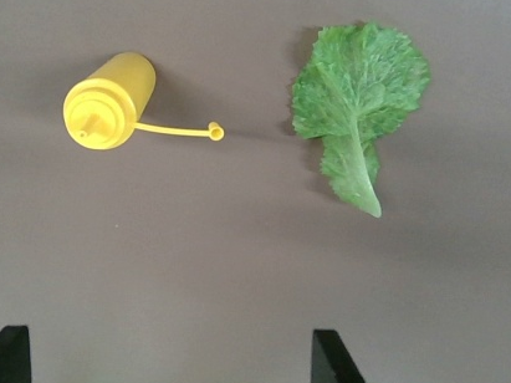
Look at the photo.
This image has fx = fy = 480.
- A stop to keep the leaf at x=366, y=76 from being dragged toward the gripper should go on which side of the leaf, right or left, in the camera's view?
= left
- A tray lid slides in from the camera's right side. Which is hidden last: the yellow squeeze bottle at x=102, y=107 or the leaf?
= the yellow squeeze bottle
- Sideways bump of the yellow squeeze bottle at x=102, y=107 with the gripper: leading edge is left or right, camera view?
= left
